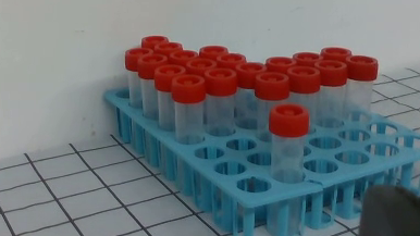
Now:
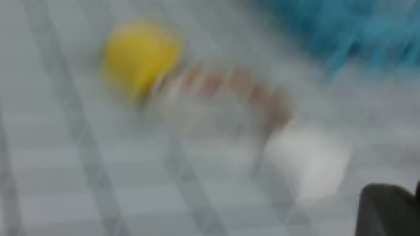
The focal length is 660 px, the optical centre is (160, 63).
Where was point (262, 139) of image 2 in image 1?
out of view
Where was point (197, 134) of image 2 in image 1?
out of view
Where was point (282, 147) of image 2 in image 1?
out of view
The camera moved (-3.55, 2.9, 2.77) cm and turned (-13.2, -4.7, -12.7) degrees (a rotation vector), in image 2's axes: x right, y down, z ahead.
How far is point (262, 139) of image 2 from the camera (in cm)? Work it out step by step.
Same point in image 1: out of view, so can't triangulate
Estimated depth ≈ 39.7 cm
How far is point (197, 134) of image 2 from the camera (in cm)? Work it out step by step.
Same point in image 1: out of view, so can't triangulate
Estimated depth ≈ 39.1 cm
